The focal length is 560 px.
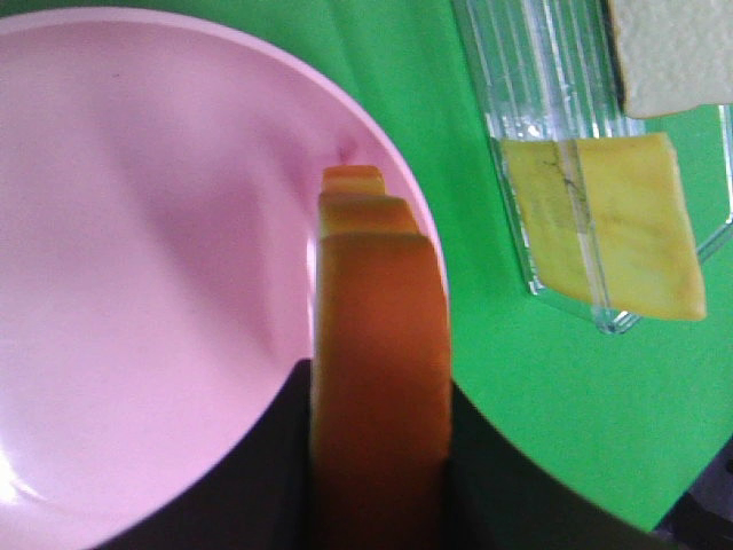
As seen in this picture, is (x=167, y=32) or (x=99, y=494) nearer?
(x=167, y=32)

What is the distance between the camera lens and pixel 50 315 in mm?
174

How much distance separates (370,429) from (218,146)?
0.142 m

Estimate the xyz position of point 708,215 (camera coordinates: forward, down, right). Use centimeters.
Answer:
(32.4, -1.9, 19.5)

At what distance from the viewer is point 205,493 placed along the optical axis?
0.234 ft

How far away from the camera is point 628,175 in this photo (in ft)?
0.714

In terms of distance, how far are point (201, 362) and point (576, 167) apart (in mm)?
165

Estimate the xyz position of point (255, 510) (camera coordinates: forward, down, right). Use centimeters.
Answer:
(6.7, 3.1, -1.3)

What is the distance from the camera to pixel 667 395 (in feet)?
1.313

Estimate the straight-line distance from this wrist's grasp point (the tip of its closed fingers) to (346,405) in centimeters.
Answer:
4.8

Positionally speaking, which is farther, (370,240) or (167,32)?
(167,32)

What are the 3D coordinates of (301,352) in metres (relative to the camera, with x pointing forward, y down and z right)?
(0.224, 0.041, -0.025)

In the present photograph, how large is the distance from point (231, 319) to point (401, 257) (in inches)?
5.58

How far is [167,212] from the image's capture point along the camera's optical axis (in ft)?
0.620

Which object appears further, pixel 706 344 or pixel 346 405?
pixel 706 344

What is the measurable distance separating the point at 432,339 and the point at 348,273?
14 millimetres

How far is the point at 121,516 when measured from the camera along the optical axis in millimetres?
193

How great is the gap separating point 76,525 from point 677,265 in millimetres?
233

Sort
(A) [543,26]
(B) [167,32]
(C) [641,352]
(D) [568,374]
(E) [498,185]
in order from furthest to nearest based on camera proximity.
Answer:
(C) [641,352]
(D) [568,374]
(E) [498,185]
(A) [543,26]
(B) [167,32]

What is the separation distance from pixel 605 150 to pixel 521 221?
66 mm

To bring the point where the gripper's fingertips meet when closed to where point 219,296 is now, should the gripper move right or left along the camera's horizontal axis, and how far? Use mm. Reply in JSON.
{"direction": "left", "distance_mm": 52}

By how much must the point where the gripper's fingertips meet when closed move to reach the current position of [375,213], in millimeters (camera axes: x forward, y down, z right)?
(-24, -38, 2)

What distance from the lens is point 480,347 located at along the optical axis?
0.289m

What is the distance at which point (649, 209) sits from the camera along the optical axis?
21.9cm

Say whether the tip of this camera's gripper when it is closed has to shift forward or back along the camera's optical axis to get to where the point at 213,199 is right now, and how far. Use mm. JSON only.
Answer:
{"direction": "forward", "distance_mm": 76}

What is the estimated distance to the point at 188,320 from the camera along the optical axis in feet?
0.650

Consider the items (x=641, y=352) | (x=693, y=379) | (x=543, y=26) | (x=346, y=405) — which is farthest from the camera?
(x=693, y=379)
